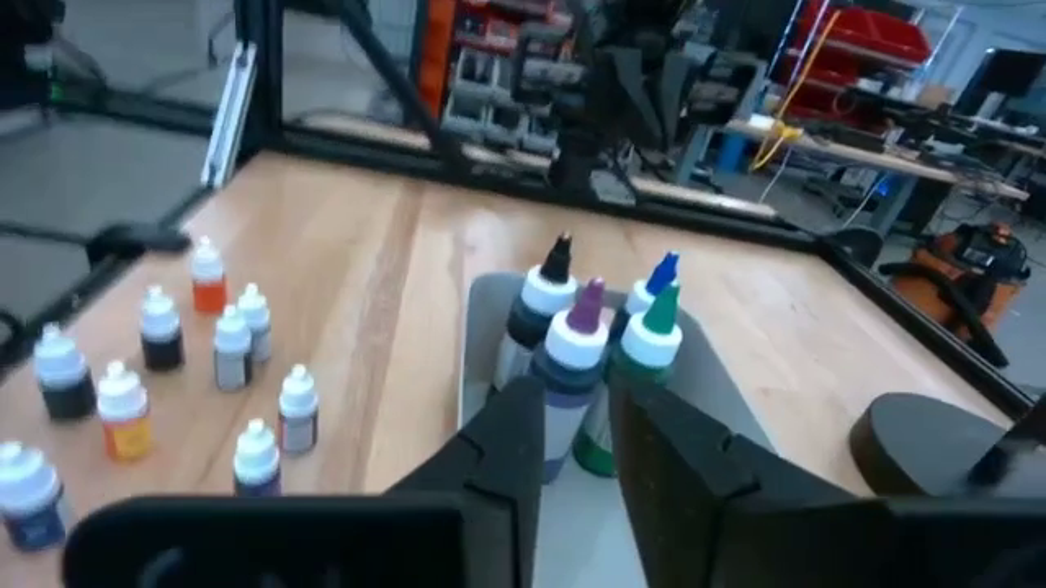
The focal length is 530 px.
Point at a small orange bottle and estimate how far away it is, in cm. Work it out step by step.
Position in the image: (208, 268)
Edges: (205, 237), (211, 313)
Apparent span = sqrt((211 - 205)**2 + (313 - 237)**2) = 76 px
Actual span ~ 4.9 cm
Distance from the camera = focal length * actual span / apparent span = 530 * 4.9 / 76 = 34.2 cm
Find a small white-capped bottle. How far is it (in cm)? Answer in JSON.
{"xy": [299, 400], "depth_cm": 25.4}
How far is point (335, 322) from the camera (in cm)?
36.3
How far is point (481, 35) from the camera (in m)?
2.110
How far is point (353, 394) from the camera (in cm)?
31.0
